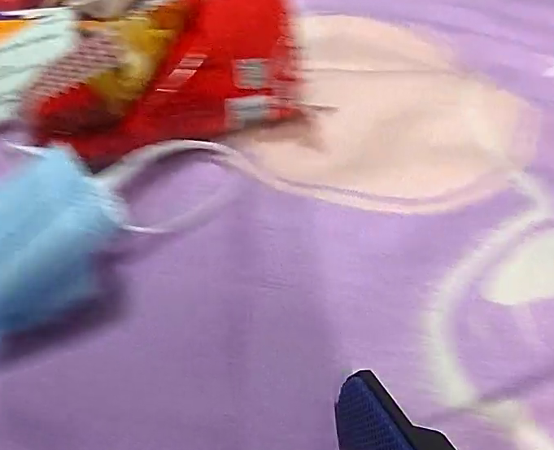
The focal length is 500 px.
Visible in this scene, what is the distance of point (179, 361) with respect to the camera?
126 mm

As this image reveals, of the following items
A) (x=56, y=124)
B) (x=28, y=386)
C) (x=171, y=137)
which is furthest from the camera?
(x=171, y=137)

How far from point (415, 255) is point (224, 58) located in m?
0.091

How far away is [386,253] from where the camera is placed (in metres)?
0.153

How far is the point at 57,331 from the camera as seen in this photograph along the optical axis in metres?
0.130

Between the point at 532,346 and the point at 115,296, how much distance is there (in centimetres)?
12.4

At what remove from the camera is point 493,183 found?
0.572 feet

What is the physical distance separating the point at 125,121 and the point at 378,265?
9.3 centimetres

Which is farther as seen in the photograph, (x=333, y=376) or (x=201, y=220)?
(x=201, y=220)

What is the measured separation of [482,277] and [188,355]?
0.091 metres

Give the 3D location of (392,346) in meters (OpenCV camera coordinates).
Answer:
(0.032, 0.032, 0.131)

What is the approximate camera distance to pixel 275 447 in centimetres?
11.0

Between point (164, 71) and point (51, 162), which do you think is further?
point (164, 71)

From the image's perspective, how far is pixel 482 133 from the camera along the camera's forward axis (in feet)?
0.635

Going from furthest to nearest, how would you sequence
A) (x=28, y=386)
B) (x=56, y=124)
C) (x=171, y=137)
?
(x=171, y=137)
(x=56, y=124)
(x=28, y=386)

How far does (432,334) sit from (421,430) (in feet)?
0.157

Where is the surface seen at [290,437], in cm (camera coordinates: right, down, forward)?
(0.5, 5.0, 11.2)

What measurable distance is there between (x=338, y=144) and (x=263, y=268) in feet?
0.213

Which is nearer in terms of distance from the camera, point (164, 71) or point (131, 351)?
point (131, 351)

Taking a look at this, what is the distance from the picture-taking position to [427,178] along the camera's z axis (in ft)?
0.577

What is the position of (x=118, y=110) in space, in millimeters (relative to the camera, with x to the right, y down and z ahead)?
(-49, -37, 149)

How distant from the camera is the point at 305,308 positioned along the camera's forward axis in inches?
5.46

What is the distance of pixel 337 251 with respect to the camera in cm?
15.3
